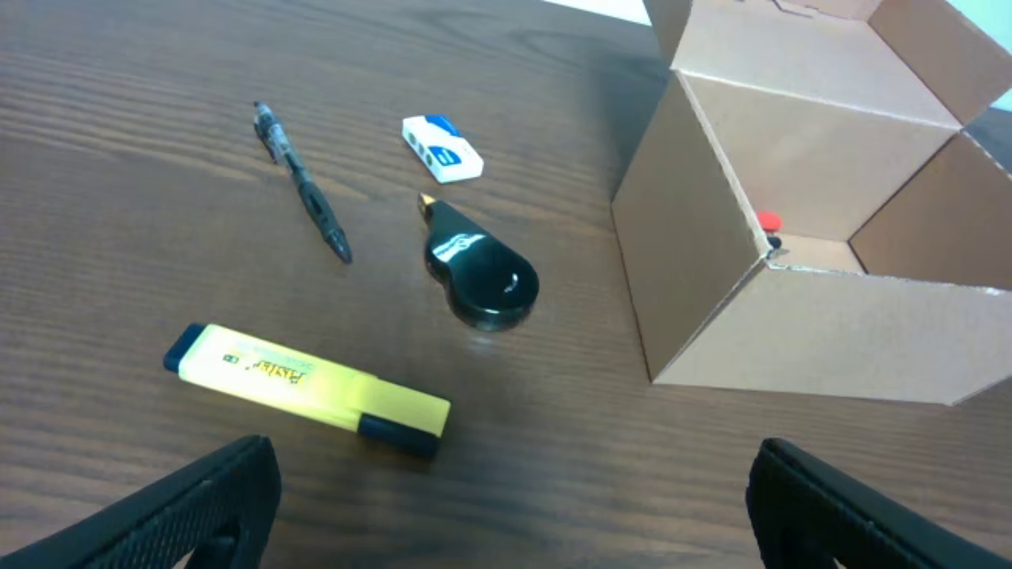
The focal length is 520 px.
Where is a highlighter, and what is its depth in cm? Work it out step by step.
Position in the image: (219, 357)
Endpoints: (175, 344), (442, 429)
Apparent span = sqrt((442 - 175)**2 + (429 - 344)**2) = 280 px
Actual span ~ 11.4 cm
Depth = focal length * actual span / apparent span = 520 * 11.4 / 280 = 21.2 cm
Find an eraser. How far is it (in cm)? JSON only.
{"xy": [448, 155], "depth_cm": 31.5}
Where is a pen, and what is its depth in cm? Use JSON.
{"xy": [269, 128], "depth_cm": 30.7}
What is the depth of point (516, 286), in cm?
25.9
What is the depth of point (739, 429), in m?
0.26
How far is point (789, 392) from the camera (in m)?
0.28
